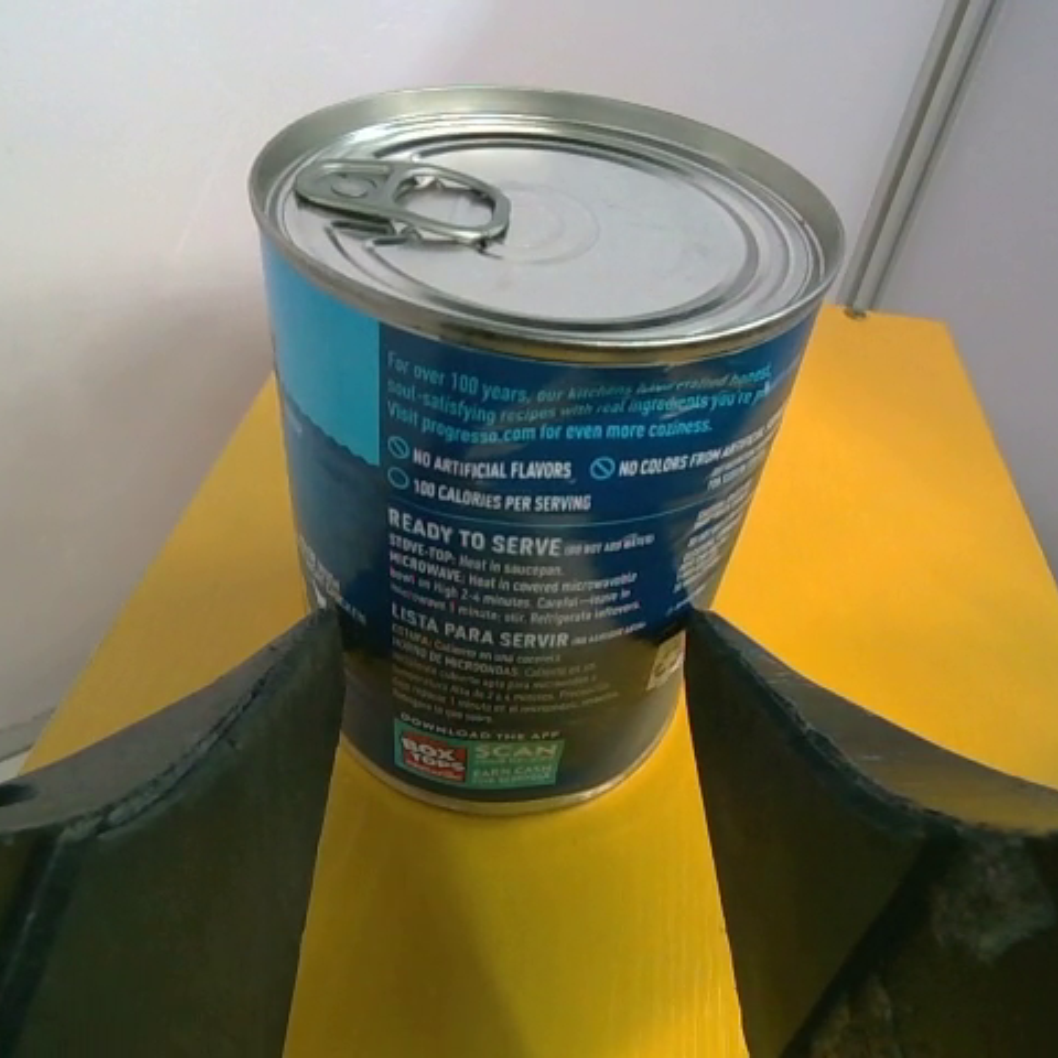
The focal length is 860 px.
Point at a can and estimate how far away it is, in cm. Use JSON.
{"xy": [545, 298], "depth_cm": 10.7}
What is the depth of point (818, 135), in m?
0.661
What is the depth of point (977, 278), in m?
0.728
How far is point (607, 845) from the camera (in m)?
0.166
